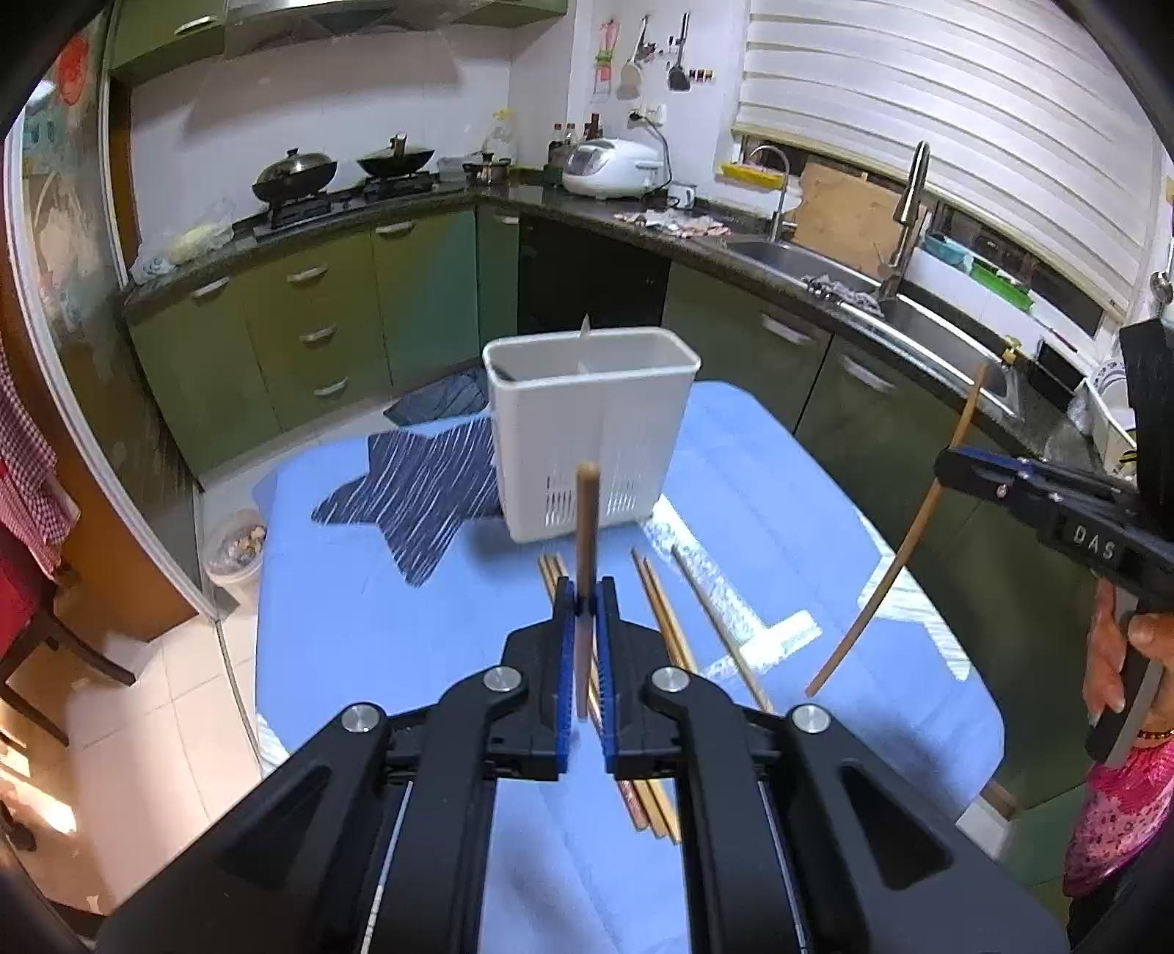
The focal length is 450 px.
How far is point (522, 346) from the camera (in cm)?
31.0
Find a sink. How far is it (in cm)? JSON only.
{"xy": [800, 257], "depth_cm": 97.7}
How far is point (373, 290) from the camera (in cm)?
133.3
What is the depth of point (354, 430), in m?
1.567
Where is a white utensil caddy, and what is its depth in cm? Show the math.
Position in the image: (588, 434)
Endpoints: (493, 442), (683, 417)
Size in pixels = √((683 - 493)² + (442 - 417)²) = 192 px
Real size ≈ 13.8 cm
Depth = focal length · real size / size in pixels = 450 · 13.8 / 192 = 32.3 cm
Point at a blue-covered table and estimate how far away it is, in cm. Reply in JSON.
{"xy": [771, 478], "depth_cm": 46.1}
